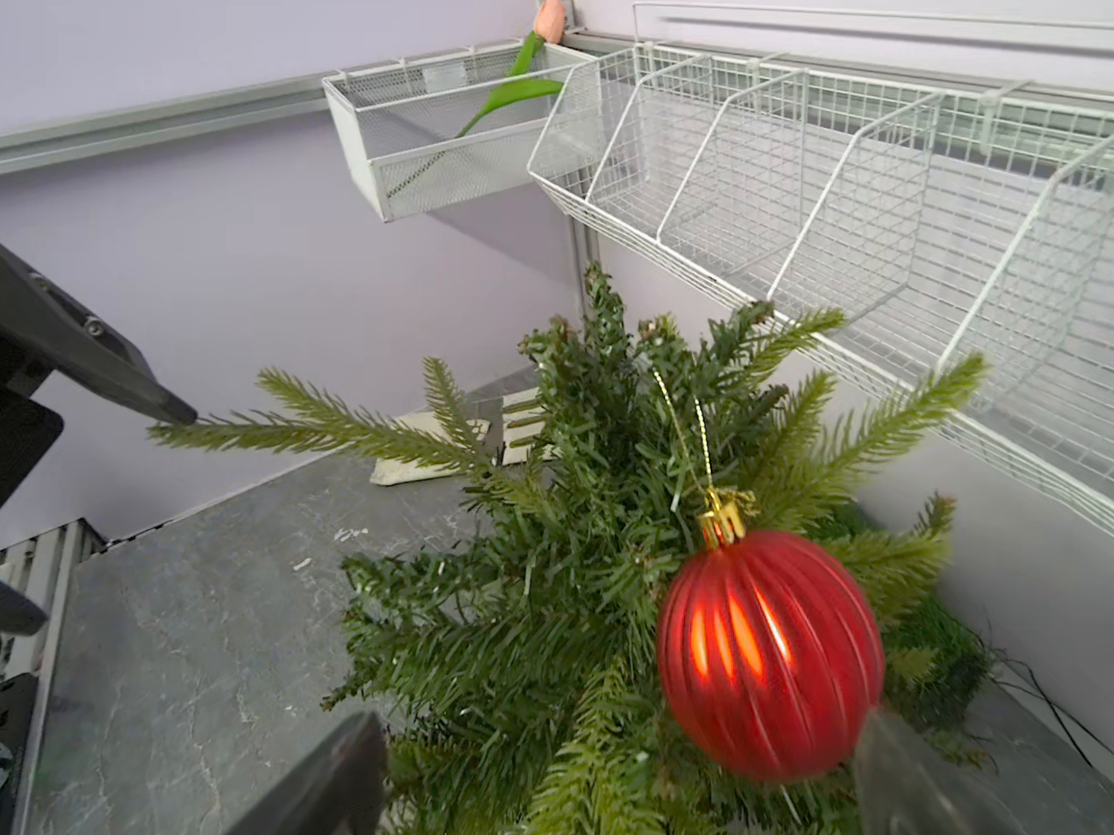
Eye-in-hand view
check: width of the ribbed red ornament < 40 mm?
no
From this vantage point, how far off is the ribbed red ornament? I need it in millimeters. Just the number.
131
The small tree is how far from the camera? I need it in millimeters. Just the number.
178
